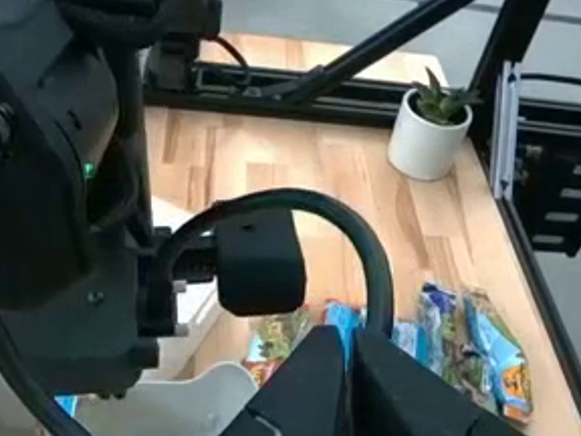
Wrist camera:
Question: The spot at <489, 51>: how much farther than the spot at <428, 325>?
Answer: approximately 17.7 cm

Question: If you measured straight from the spot at <452, 91> to the spot at <551, 317> with a ruler, what would you get?
Answer: approximately 26.3 cm

Question: Calculate the distance from the spot at <428, 325> to the spot at <549, 25>.
Answer: approximately 270.7 cm

Question: Estimate the distance between the camera and the spot at <551, 317>.
Answer: approximately 60.4 cm

Question: Compare the depth of the spot at <549, 25> and the spot at <418, 344>; which is closer to the camera?
Answer: the spot at <418, 344>

